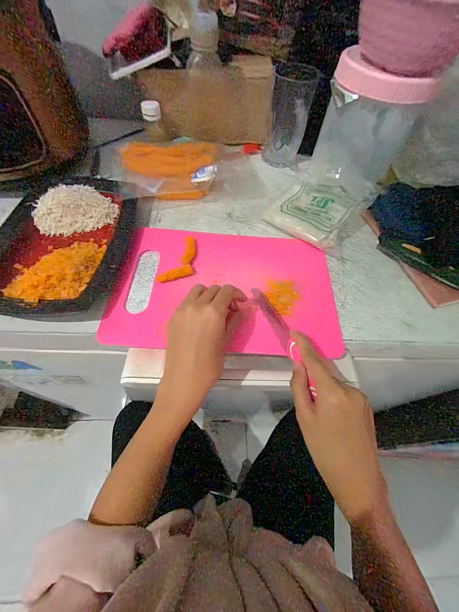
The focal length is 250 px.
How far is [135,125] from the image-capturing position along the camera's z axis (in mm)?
460

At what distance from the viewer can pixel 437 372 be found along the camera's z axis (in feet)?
1.84

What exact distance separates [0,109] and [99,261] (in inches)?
9.45

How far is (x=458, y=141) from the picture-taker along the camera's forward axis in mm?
359

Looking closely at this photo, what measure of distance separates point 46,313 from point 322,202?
403mm

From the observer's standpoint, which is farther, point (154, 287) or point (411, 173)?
point (411, 173)

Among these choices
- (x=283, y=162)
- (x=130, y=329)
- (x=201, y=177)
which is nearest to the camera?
(x=130, y=329)

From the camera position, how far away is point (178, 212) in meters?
0.42

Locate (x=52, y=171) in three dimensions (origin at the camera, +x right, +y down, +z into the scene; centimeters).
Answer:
(-28.5, -21.6, 40.7)

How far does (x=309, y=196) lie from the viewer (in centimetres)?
40.8

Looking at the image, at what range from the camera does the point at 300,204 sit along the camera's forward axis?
15.72 inches

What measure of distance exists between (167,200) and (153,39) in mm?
250

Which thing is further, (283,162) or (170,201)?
(283,162)

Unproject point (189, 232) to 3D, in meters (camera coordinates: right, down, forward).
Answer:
(-0.061, -0.111, 0.384)

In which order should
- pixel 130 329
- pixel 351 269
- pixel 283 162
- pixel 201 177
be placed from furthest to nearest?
pixel 283 162
pixel 201 177
pixel 351 269
pixel 130 329

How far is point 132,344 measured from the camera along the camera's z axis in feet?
1.01

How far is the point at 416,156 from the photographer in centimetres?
39.1

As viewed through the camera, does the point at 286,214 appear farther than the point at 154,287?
Yes

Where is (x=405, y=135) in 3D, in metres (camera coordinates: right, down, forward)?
(0.264, -0.256, 0.382)

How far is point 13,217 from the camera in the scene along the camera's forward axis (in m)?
0.36

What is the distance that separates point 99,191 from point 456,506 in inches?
37.47

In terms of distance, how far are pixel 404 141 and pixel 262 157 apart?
0.24 meters

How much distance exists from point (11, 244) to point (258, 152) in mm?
452
